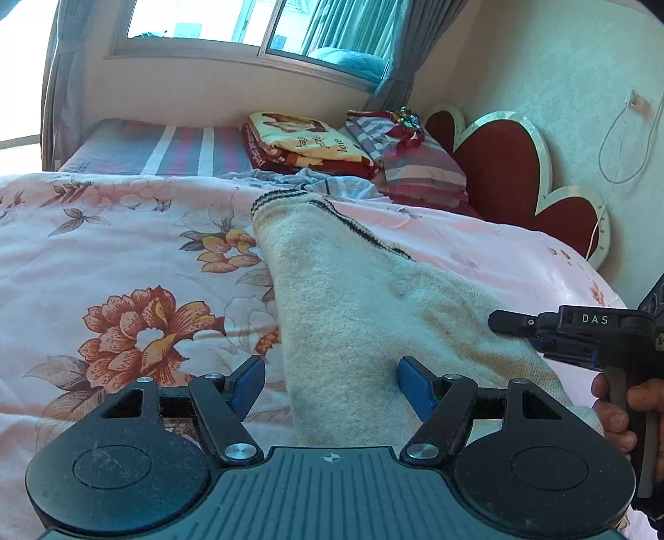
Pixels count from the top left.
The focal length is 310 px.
(1) Pixel 460,105 vs pixel 511,245: is the first one nearer the camera?
Solution: no
(2) How far back from the lens is pixel 153,363? Use a full sentence.
Solution: Along the camera's viewing axis, pixel 153,363 is 17.5 cm out.
(3) Now find how far pixel 319,175 is from pixel 582,259. Use a full sentence.
Solution: Taking depth into account, pixel 582,259 and pixel 319,175 are 91.0 cm apart.
(4) Camera distance of pixel 319,175? Use a full sentence.
Solution: Relative to the camera, pixel 319,175 sits at a depth of 100.7 cm.
(5) camera to pixel 582,259 distance pls
Use a full sentence.
Solution: Relative to the camera, pixel 582,259 sits at a depth of 71.8 cm.
